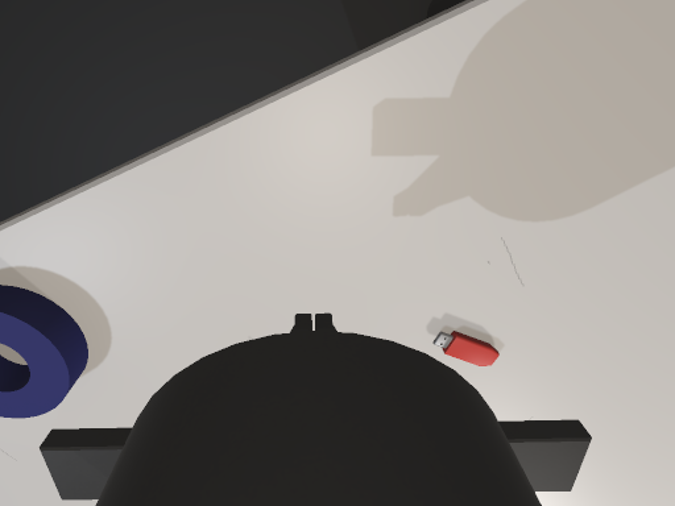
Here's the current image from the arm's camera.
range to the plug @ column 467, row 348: 8.4 inches
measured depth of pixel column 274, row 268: 7.6 inches
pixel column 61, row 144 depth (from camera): 37.7 inches
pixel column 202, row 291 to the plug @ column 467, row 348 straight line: 5.4 inches
